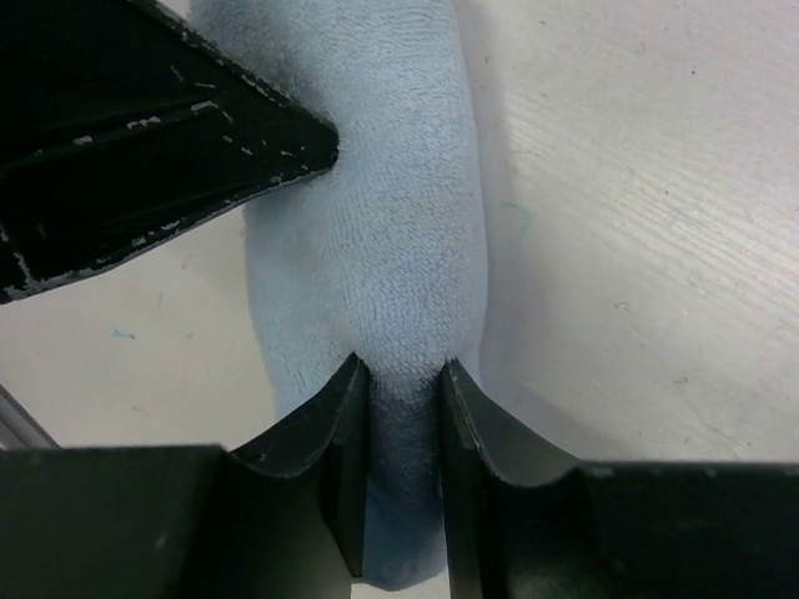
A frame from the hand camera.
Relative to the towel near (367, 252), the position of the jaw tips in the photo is lower.
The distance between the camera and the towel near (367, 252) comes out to 132mm.
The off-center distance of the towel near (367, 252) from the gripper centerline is 10mm to the left.
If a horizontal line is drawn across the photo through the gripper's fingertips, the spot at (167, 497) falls below it.
